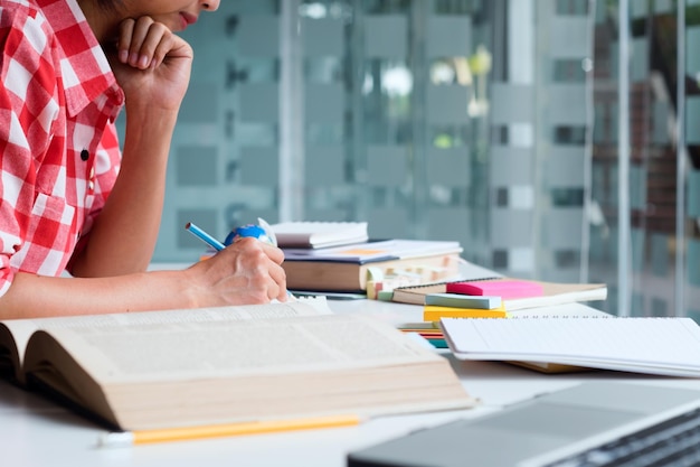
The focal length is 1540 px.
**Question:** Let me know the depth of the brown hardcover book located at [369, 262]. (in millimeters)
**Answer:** 1686 millimeters

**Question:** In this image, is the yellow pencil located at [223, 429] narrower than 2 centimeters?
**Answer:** Yep

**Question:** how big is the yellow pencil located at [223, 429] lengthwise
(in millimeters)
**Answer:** 182 millimeters

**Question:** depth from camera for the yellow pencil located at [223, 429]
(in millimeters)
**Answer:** 1073 millimeters

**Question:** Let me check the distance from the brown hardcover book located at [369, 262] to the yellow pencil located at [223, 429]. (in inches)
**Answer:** 24.9 inches

